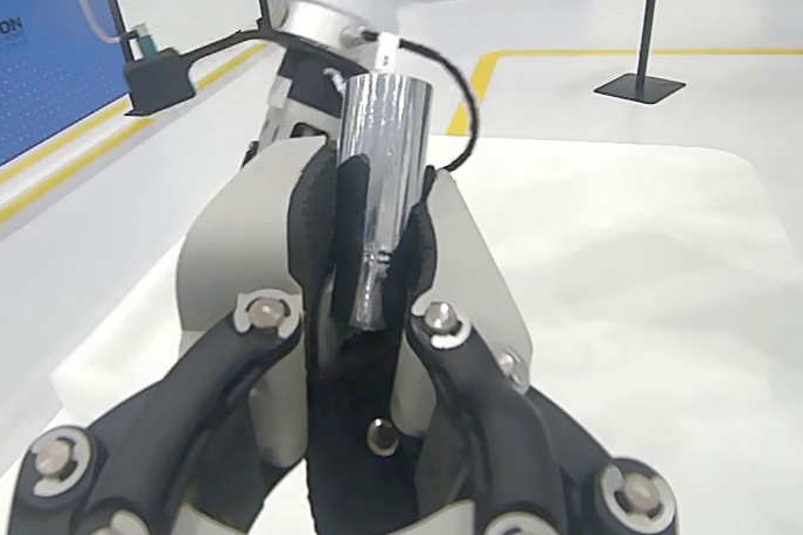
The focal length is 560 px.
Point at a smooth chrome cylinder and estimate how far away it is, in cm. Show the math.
Pixel: (384, 122)
Edge pixels: (367, 328), (389, 72)
Span in pixels = √((389 - 367)² + (328 - 72)²) = 257 px
True span ≈ 5.3 cm
Distance from the camera = focal length × true span / span in pixels = 560 × 5.3 / 257 = 11.5 cm
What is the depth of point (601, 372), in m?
0.429
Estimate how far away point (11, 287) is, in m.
1.746
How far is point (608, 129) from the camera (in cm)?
216.1
